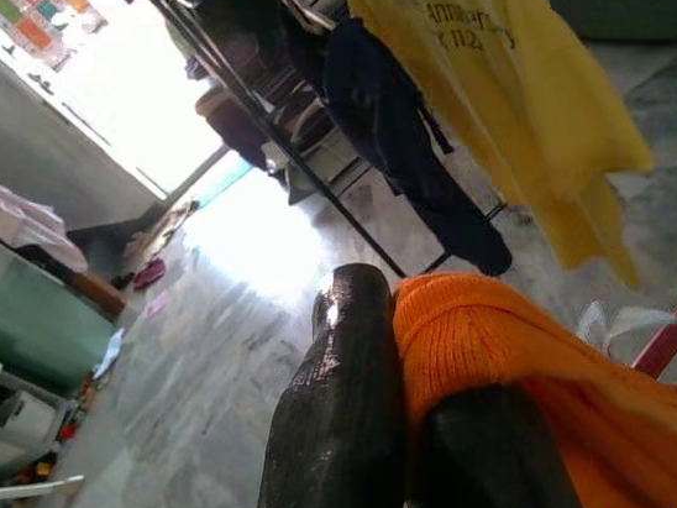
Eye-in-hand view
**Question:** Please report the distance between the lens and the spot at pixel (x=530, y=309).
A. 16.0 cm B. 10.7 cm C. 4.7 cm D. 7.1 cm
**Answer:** D

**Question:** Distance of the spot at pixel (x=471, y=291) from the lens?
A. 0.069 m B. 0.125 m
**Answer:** A

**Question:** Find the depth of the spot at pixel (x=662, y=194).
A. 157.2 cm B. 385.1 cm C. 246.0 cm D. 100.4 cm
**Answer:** D

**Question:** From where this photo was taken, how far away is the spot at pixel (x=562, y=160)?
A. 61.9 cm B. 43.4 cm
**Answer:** A

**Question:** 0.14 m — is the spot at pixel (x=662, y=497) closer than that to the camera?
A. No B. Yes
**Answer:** B

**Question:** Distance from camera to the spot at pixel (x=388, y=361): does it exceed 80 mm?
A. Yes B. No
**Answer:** B

